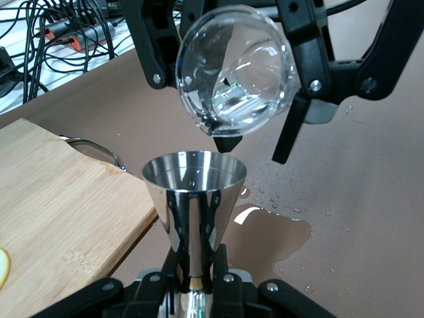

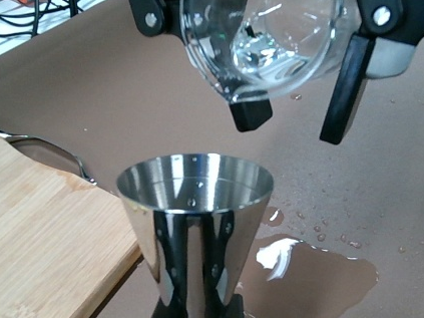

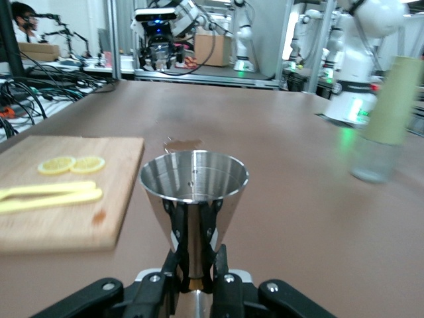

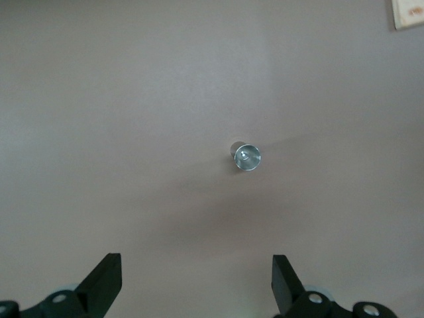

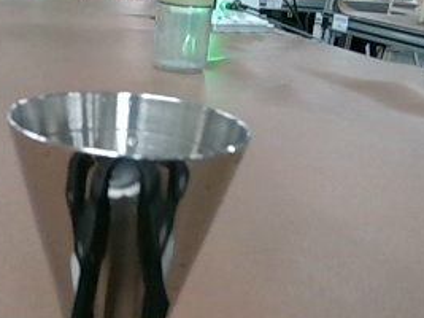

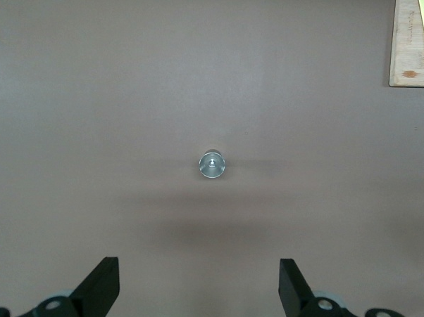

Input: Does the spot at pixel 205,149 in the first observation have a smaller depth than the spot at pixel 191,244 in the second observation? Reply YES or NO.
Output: NO
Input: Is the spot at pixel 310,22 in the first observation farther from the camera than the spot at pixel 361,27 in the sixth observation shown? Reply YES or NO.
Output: NO
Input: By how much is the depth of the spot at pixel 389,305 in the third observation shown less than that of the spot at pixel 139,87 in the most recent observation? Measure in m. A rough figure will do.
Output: 0.34
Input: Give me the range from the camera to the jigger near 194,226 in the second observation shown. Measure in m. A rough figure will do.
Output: 0.10
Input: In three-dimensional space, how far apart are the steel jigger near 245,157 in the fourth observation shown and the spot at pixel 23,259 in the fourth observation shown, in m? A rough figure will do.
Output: 0.57
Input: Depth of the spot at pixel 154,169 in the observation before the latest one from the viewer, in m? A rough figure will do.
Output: 0.11
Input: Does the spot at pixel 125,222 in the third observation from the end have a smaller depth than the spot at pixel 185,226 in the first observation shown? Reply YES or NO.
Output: NO
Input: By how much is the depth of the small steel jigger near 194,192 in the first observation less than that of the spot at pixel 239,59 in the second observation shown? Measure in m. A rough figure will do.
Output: 0.05
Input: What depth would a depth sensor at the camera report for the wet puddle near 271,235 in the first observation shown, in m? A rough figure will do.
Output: 0.25
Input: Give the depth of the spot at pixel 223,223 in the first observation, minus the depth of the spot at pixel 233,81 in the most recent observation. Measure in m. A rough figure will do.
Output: -0.48
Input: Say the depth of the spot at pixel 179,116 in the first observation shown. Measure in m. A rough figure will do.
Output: 0.38
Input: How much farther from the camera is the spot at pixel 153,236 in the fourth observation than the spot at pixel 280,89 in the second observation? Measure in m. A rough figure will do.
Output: 0.46
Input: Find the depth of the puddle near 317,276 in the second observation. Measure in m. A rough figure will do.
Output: 0.25
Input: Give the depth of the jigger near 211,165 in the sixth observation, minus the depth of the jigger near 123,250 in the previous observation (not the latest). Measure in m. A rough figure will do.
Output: 0.49
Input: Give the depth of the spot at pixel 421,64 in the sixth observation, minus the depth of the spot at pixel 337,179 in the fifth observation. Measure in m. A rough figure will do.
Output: 0.11
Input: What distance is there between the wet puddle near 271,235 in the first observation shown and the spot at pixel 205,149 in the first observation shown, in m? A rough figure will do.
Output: 0.14
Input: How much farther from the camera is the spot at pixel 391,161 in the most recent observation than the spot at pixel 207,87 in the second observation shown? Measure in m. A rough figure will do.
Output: 0.21
